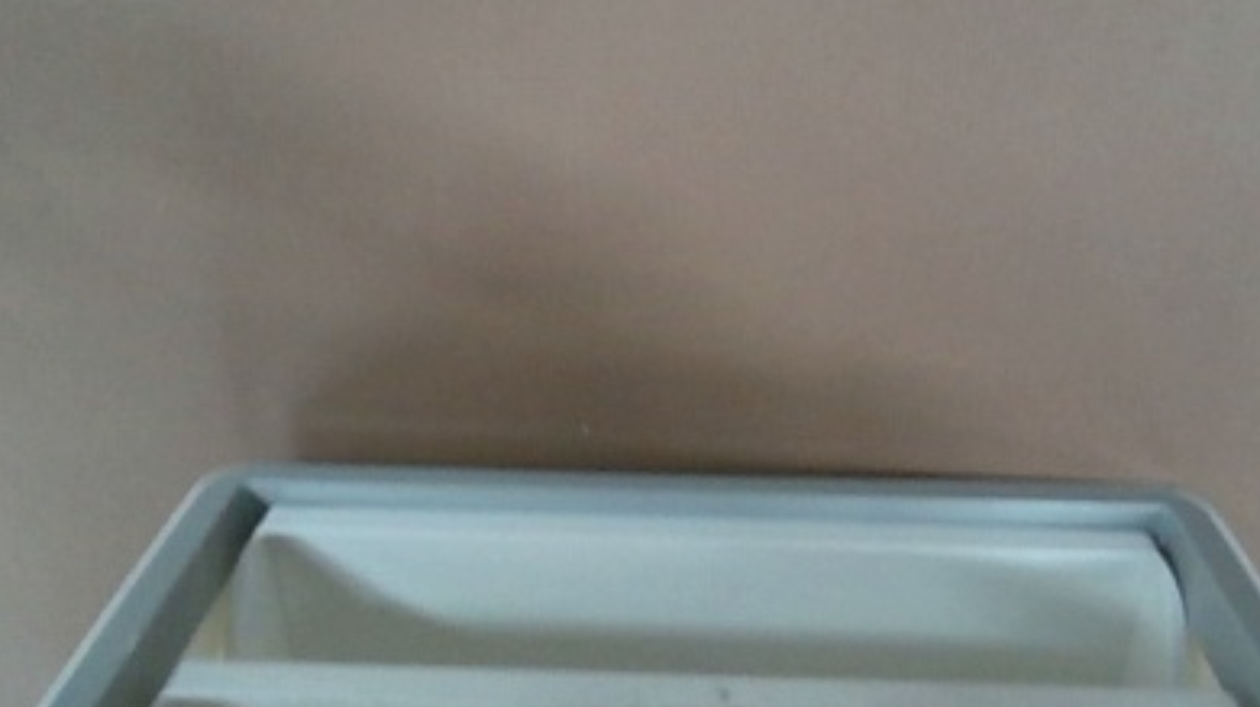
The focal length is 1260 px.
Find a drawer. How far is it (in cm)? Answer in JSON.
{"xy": [699, 582], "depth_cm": 35.0}
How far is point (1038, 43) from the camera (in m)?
0.305
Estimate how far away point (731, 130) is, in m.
0.319
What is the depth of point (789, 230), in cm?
33.0
